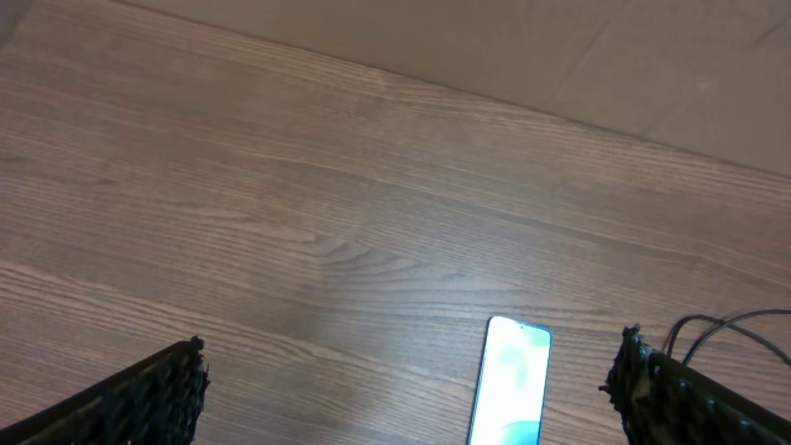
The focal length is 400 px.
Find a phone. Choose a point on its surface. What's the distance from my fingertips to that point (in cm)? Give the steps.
Where the fingertips would meet: pixel (392, 365), depth ≈ 9.5 cm
Phone: pixel (514, 365), depth ≈ 45.7 cm
Ahead = object depth - fingertip depth = 45.7 - 9.5 = 36.2 cm
Right of the fingertips ≈ 13.6 cm
Down from the fingertips ≈ 12.8 cm
Distance = √(ahead² + right² + down²) = √(36.2² + 13.6² + 12.8²) = 40.7 cm
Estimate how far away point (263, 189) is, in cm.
50.1
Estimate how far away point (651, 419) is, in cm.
8.3
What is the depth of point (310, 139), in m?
0.53
